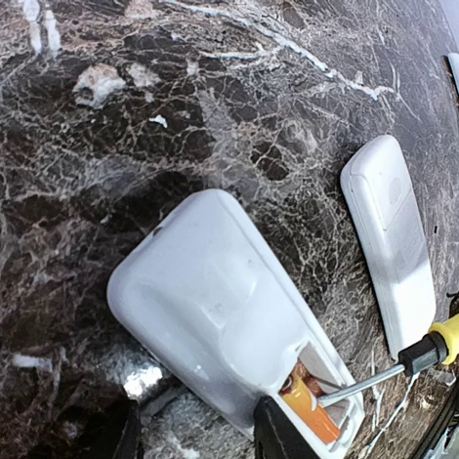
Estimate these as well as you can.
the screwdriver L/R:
right
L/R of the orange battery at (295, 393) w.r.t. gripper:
right
